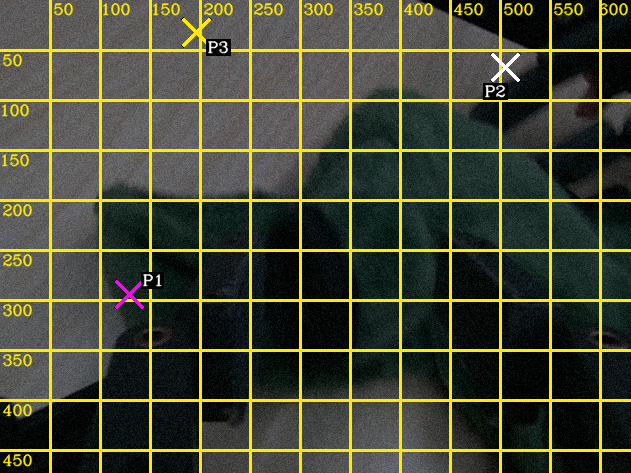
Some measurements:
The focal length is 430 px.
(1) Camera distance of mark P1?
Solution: 14.7 centimeters.
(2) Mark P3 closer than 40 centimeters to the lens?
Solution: Yep.
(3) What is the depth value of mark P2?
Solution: 31.5 centimeters.
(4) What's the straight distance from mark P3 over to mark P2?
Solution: 22.1 centimeters.
